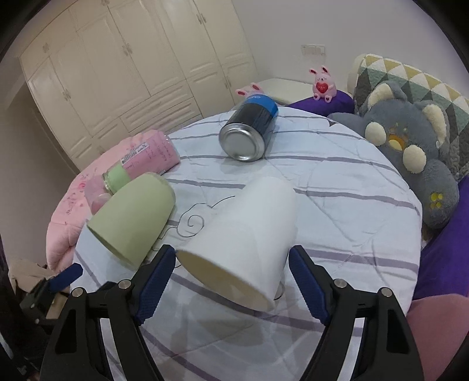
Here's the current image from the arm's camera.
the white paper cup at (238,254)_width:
2.2 in
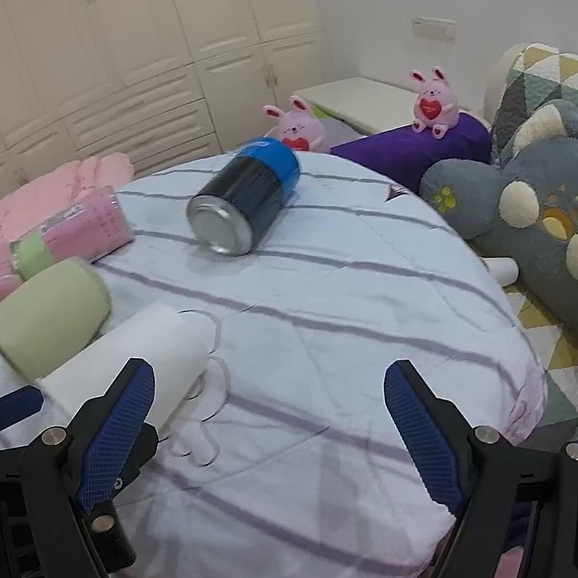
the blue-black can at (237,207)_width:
2.5 in
